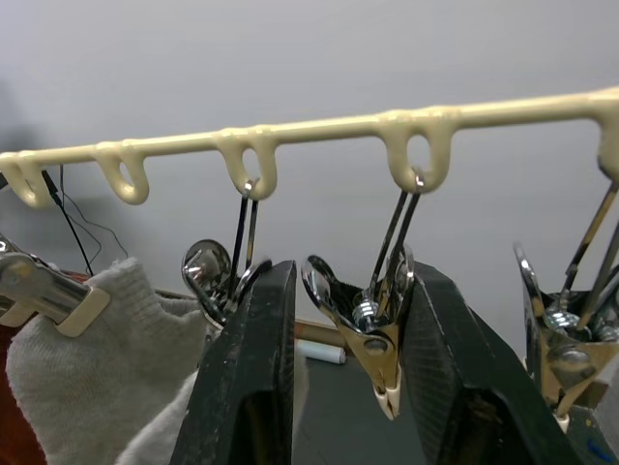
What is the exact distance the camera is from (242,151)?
0.296 feet

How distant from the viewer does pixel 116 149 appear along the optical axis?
92mm

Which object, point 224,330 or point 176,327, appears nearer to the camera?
point 224,330

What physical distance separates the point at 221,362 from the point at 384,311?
40mm

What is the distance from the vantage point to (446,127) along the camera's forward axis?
7.2cm

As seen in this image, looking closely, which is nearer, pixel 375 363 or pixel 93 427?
pixel 375 363

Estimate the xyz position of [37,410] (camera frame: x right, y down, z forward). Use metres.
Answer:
(-0.105, 0.069, 0.144)

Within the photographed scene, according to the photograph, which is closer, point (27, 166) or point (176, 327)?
point (27, 166)

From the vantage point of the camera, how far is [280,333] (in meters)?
0.069

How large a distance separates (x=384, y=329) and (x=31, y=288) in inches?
5.14

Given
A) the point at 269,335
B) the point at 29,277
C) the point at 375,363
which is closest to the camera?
the point at 269,335

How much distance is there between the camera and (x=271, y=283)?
8.3cm

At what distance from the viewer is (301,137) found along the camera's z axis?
3.00 inches

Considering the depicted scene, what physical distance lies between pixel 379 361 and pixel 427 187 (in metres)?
0.047

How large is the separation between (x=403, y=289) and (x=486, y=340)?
0.073 feet

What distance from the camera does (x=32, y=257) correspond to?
142 mm

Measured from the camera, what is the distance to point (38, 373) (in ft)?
0.467

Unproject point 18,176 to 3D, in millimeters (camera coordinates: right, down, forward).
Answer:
(-81, -15, 104)

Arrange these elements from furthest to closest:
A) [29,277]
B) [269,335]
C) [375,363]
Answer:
[29,277], [375,363], [269,335]

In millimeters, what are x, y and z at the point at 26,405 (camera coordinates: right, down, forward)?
(-108, 66, 142)

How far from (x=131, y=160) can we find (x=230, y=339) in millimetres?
55

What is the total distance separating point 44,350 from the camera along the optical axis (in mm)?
144
